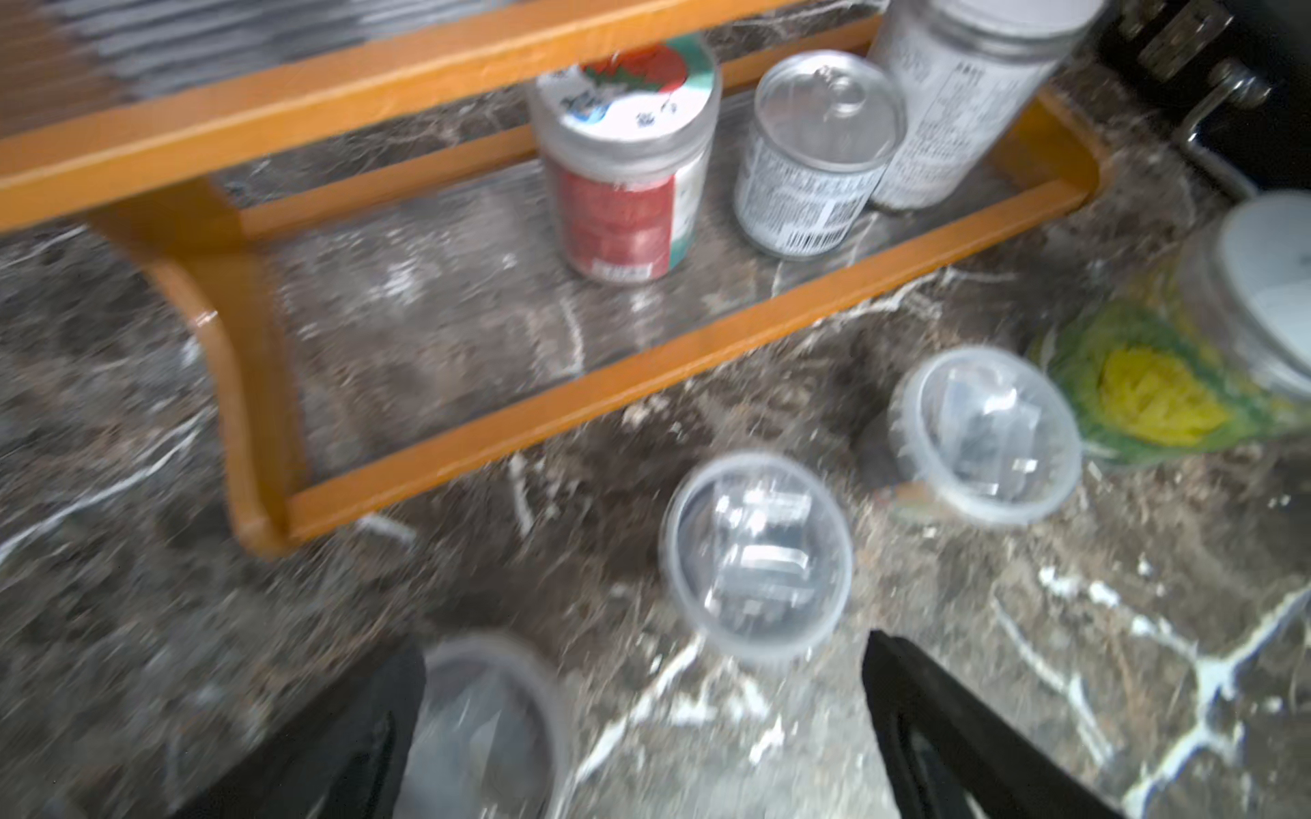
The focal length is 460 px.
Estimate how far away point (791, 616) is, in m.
0.160
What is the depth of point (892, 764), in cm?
8.9
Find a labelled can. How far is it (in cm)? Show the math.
Position in the image: (826, 134)
Opposite edges: (752, 120), (873, 188)
Apparent size = √((873 − 752)² + (188 − 120)²) = 139 px
True size ≈ 6.7 cm
Distance = focal length × true size / apparent size = 460 × 6.7 / 139 = 22.2 cm
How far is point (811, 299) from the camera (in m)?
0.253
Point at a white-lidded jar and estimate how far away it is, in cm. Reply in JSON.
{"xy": [967, 55], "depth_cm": 20.2}
